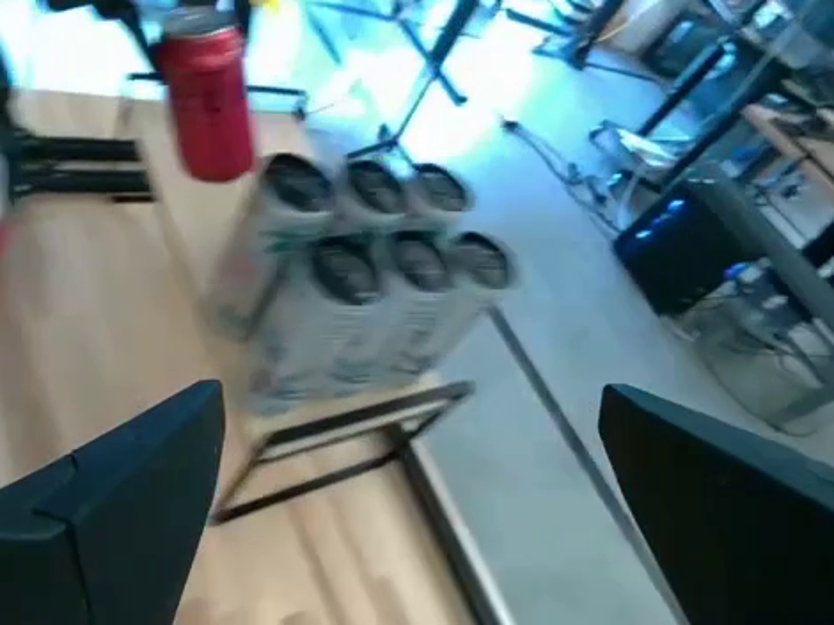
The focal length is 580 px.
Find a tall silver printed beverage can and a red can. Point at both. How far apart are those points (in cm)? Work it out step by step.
Tall silver printed beverage can: pixel (284, 219), depth: about 37.5 cm
Red can: pixel (203, 41), depth: about 39.9 cm
Difference in the image plane: about 14.2 cm
Depth difference = 39.9 - 37.5 = 2.4 cm
Total distance = sqrt(difference in the image plane^2 + depth difference^2) = sqrt(14.2^2 + 2.4^2) = 14.4 cm
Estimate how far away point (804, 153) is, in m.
2.388
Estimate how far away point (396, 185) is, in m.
0.433
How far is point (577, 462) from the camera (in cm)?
198.2
